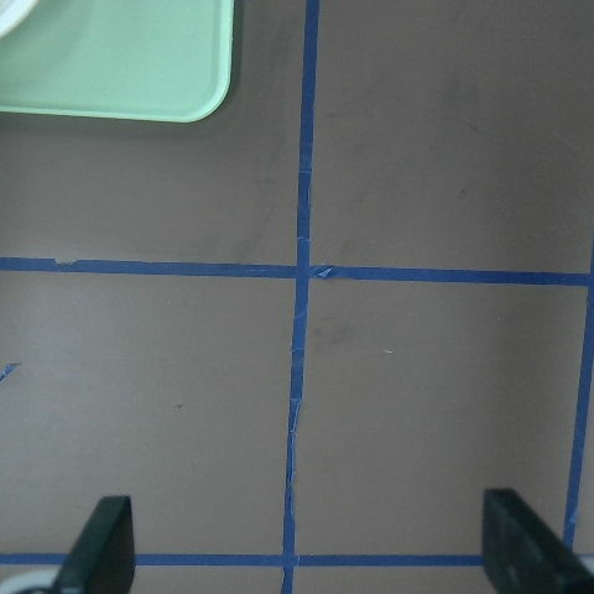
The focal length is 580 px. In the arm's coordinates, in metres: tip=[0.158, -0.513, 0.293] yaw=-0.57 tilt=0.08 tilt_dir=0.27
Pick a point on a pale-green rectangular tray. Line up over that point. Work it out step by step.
Pale-green rectangular tray: at (100, 58)
Where the gripper would land: (260, 355)
Error right in the picture ≈ -0.112 m
Error up in the picture ≈ 0.224 m
Picture right, in the arm's axes = (cos(yaw), sin(yaw)) = (cos(-0.57), sin(-0.57)) = (0.842, -0.540)
Picture up, in the arm's axes = (-sin(yaw), cos(yaw)) = (0.540, 0.842)
Move = error right × picture right + error up × picture up = -0.112 × (0.842, -0.540) + 0.224 × (0.540, 0.842) = (0.027, 0.249) m
New position = tip + move = (0.158, -0.513) + (0.027, 0.249) = (0.185, -0.264) m
Distance to move = √(0.027² + 0.249²) = 0.250 m
Lined up before moving (within 0.02 m)? 0.250 ≥ 0.02, so no
